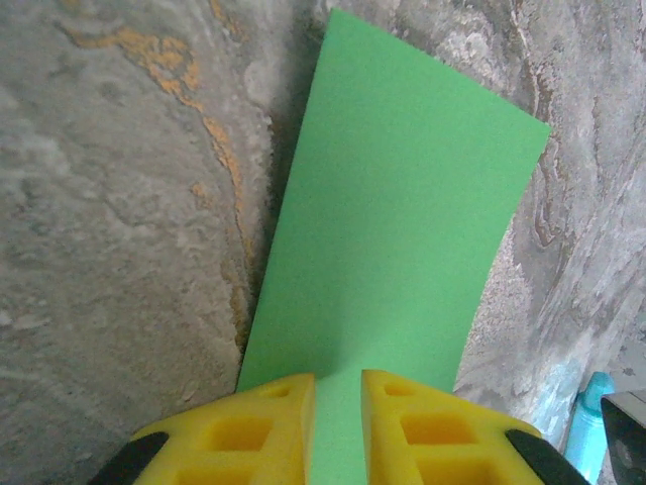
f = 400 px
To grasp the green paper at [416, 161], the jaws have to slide right.
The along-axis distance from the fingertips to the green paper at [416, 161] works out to 0.017 metres.
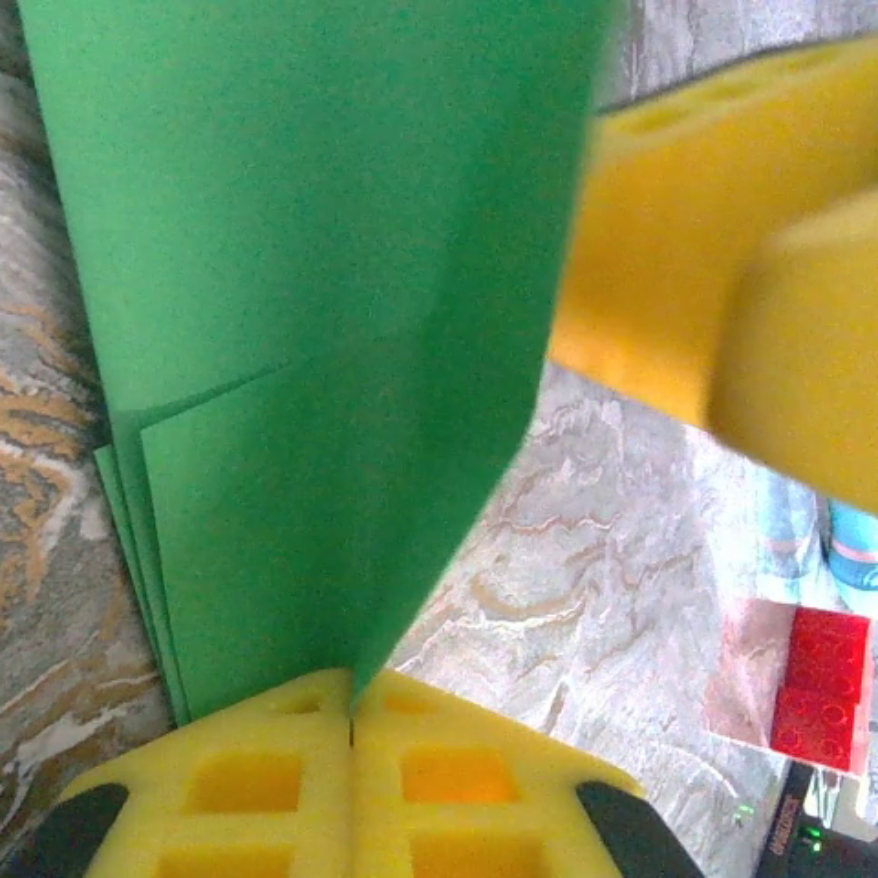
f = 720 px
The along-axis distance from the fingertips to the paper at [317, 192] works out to 0.019 metres.
